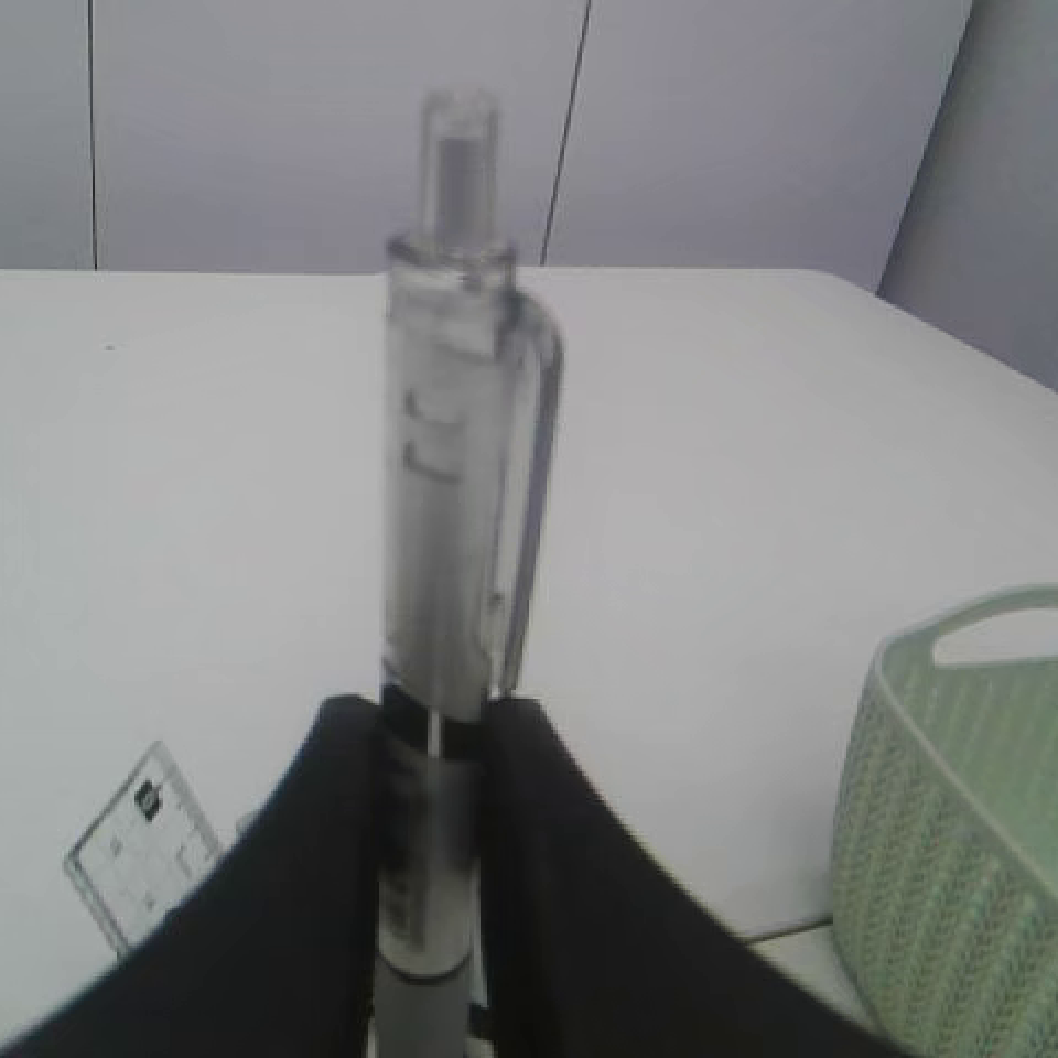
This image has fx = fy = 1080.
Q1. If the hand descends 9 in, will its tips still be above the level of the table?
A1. nope

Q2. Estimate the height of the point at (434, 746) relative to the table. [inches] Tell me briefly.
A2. It's 7.0 in up.

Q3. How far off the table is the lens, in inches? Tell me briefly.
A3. It's 10.0 in up.

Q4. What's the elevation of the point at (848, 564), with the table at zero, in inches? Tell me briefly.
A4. It's 0.0 in up.

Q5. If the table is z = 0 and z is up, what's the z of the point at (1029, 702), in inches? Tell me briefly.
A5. Its height is 2.2 in.

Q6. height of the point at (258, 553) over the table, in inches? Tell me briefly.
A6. It's 0.0 in up.

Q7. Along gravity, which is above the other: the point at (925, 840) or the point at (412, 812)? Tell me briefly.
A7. The point at (412, 812) is higher.

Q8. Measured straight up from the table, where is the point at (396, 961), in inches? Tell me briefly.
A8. Its height is 5.9 in.

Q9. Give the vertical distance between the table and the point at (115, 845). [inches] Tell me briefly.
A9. It's 5.3 in up.

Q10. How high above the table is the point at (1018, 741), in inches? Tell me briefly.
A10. Its height is 1.7 in.

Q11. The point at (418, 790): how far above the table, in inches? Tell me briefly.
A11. It's 6.8 in up.

